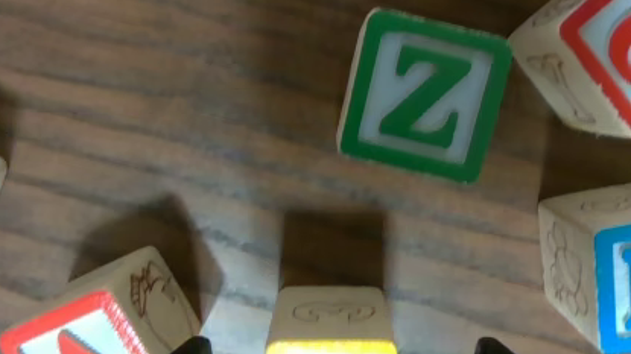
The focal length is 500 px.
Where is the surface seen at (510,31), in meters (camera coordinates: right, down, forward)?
(0.050, -0.037, 0.125)

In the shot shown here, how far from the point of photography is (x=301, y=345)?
0.109 meters

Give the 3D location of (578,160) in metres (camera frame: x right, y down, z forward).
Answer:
(0.071, -0.005, 0.130)

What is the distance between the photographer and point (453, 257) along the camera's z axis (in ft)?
0.445

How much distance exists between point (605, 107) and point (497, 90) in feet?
0.079

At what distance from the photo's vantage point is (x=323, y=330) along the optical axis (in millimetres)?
113

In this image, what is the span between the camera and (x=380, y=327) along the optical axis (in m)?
0.115

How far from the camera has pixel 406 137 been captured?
10.0 cm

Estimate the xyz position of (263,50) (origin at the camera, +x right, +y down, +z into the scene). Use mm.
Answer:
(-13, -32, 128)

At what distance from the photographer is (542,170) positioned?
5.14 inches

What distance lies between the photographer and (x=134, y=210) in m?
0.136

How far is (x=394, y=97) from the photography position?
0.099 metres

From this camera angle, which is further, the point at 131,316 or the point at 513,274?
the point at 513,274

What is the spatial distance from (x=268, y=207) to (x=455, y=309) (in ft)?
0.198

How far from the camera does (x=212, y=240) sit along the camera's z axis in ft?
0.449

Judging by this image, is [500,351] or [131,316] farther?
[131,316]

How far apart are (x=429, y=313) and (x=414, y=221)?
0.092 ft

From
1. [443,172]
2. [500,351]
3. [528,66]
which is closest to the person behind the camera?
[500,351]

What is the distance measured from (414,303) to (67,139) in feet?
0.342

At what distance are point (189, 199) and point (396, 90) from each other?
6.6 centimetres

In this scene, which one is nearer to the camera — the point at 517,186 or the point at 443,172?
the point at 443,172

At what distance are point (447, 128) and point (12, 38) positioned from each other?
0.111 meters

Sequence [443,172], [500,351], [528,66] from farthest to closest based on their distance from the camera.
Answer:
[528,66] > [443,172] > [500,351]
